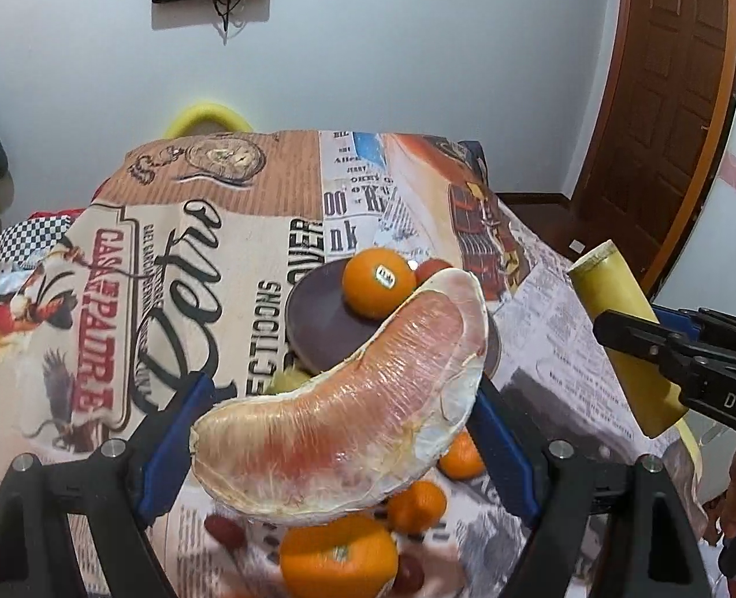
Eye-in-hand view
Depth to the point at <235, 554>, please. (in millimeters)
Around 163 mm.
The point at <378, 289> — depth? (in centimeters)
Estimated at 29.9 cm.
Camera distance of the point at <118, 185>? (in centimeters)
The camera is 39.4 cm from the point at <118, 185>.
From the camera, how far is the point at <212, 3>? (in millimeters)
Somewhere near 788 mm.
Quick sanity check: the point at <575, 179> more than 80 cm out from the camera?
Yes.
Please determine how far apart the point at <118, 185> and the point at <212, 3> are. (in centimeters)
Roughly 92.5 cm in a straight line.
